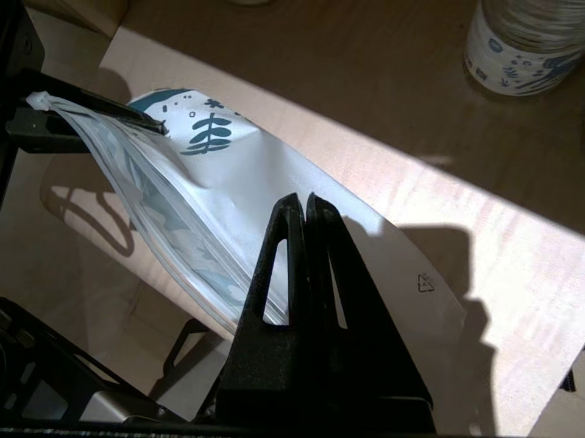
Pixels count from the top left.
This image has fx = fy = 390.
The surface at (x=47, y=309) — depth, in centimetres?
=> Roughly 138.5cm.
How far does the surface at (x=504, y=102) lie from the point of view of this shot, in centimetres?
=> The camera is 29.4cm from the surface at (x=504, y=102).
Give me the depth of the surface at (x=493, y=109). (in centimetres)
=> Somewhere near 29.5cm.
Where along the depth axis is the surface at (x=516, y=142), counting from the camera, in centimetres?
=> It's roughly 28.8cm from the lens.
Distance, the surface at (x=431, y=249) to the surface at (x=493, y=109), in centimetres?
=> Around 11.2cm, point to point.
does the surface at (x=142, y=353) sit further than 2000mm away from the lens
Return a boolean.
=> false
